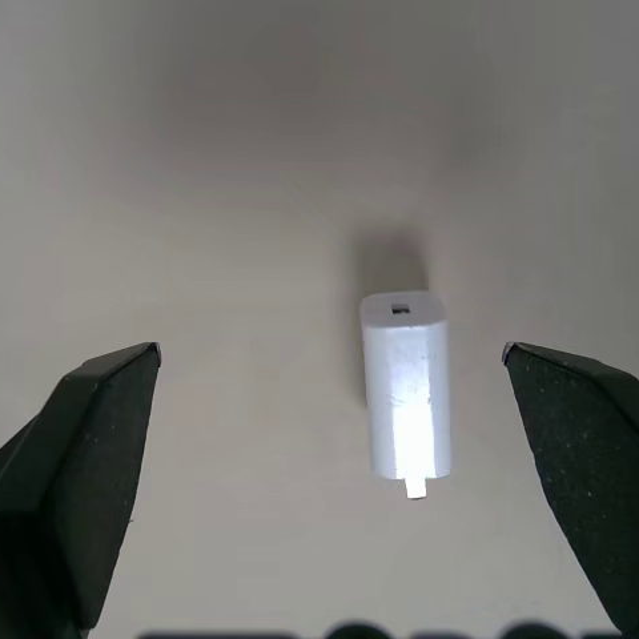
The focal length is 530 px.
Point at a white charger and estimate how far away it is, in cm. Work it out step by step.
Position in the image: (408, 386)
Opposite edges: (366, 398), (449, 391)
Size in the image = sqrt((449 - 366)**2 + (398 - 391)**2) = 83 px
Real size ~ 2.2 cm
Depth = focal length * real size / size in the image = 530 * 2.2 / 83 = 14.0 cm
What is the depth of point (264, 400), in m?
0.171
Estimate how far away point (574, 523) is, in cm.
8.0
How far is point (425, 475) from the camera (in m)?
0.146
